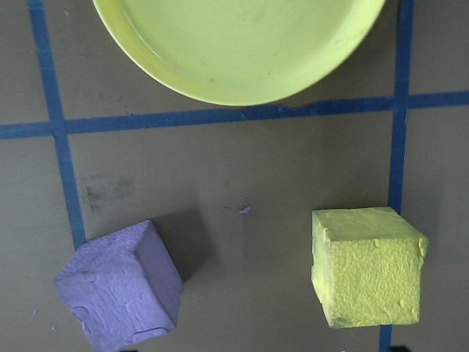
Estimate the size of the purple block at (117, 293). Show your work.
True span ≈ 7.5 cm
Endpoints: (74, 315), (172, 265)
Span in pixels = √((172 - 74)² + (315 - 265)²) = 110 px
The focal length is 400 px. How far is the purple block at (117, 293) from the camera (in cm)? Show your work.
Distance from the camera = focal length × true span / span in pixels = 400 × 7.5 / 110 = 27.3 cm
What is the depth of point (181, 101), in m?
0.273
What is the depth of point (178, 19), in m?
0.255
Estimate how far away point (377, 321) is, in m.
0.255
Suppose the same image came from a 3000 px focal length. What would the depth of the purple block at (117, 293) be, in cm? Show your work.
Distance from the camera = focal length × true span / span in pixels = 3000 × 7.5 / 110 = 204.5 cm
